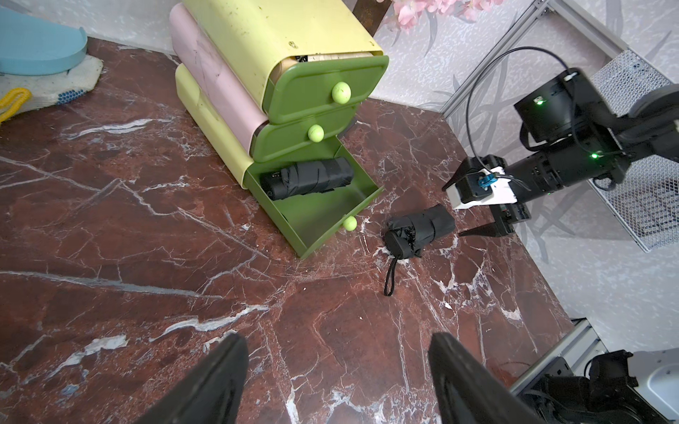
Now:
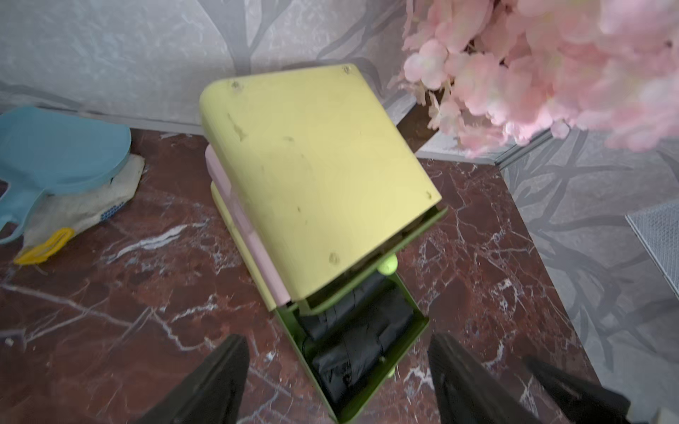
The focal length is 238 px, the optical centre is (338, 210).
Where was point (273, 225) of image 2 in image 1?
[238, 17]
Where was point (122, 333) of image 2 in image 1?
[90, 196]
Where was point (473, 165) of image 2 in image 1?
[421, 110]
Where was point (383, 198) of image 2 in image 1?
[333, 28]
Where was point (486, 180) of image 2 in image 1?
[432, 122]
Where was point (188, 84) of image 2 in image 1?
out of view
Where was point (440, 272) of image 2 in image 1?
[398, 181]
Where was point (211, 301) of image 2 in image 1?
[182, 180]
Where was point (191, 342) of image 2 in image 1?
[164, 210]
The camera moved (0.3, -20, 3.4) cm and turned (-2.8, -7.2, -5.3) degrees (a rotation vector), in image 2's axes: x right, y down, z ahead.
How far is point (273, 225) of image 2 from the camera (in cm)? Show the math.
Match in image 1: (238, 17)
Lens distortion: small, but non-square pixels can throw off triangulation
Depth by eye ~ 19.1 cm
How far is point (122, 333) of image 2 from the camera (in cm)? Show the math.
Match in image 1: (90, 196)
Lens distortion: small, but non-square pixels can throw off triangulation
Depth by eye ~ 29.3 cm
